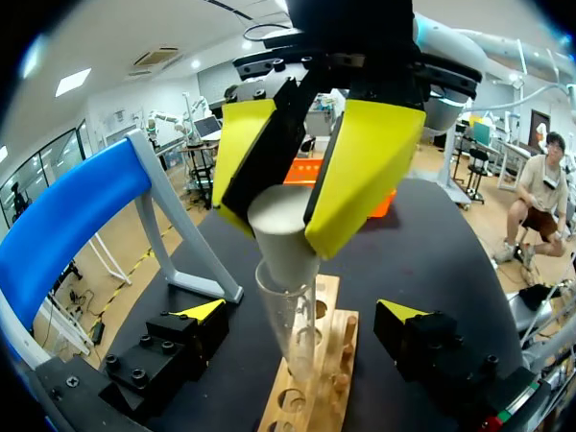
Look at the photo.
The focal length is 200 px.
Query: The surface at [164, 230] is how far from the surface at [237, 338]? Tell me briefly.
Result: Estimated: 85.8 in.
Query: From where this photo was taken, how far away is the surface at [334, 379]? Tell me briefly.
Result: It's roughly 6.5 in from the lens.
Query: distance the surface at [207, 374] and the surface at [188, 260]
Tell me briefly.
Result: roughly 9.7 in
